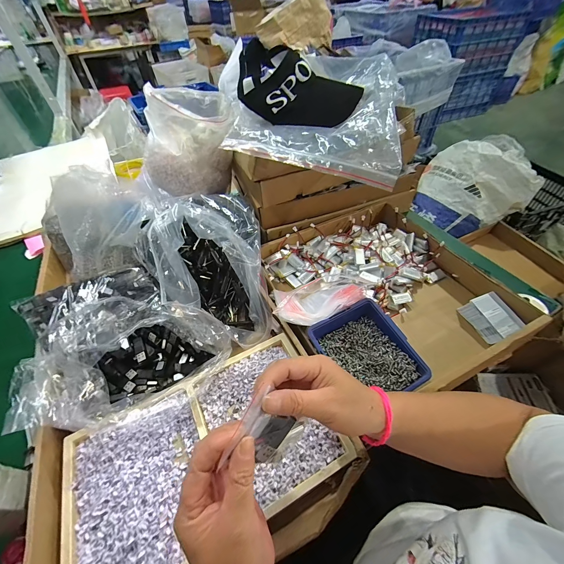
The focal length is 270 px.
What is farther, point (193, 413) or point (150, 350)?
point (150, 350)

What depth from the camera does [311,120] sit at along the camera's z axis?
539 millimetres

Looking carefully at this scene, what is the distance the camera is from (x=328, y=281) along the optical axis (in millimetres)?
528

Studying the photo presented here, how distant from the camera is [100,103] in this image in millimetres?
2017

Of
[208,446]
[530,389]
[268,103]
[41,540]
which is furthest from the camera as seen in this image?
[530,389]

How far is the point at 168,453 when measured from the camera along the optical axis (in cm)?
34.5

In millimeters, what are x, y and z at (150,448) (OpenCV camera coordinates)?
(-167, 212, 341)

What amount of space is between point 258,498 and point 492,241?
128.2 cm

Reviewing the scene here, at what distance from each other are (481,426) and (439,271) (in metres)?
0.33

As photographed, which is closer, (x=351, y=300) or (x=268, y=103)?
(x=351, y=300)

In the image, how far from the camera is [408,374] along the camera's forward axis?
14.62 inches

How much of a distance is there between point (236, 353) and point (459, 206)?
3.653 feet

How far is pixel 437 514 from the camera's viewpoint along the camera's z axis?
0.37 meters

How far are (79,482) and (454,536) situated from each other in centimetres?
40.2

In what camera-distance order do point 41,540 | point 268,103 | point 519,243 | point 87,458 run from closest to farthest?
point 41,540, point 87,458, point 268,103, point 519,243

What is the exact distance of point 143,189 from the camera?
59.8cm

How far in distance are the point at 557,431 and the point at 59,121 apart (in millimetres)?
1935

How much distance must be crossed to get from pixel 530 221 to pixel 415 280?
1262 mm

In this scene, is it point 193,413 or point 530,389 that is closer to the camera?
point 193,413

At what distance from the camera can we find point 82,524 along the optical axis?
0.30 meters

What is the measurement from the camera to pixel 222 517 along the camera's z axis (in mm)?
186

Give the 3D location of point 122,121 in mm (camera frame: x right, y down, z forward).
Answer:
(-940, -948, 1582)

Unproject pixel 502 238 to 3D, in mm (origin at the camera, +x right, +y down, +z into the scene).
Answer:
(929, -182, 1132)
